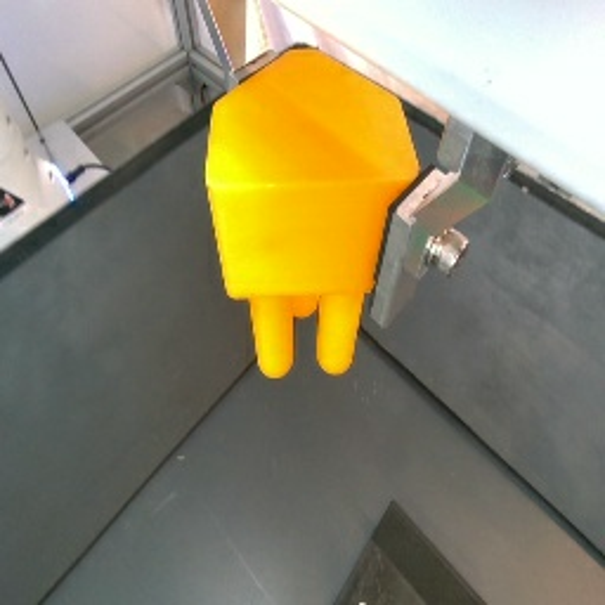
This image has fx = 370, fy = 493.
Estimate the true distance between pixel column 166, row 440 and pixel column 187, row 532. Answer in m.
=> 0.078 metres.
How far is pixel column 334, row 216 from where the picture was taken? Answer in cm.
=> 12.2 centimetres.
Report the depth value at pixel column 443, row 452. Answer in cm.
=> 42.2 centimetres.
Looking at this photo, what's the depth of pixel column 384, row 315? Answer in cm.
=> 13.6 centimetres.
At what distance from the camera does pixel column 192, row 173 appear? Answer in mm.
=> 420 millimetres.
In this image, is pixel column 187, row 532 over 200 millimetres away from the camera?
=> Yep.
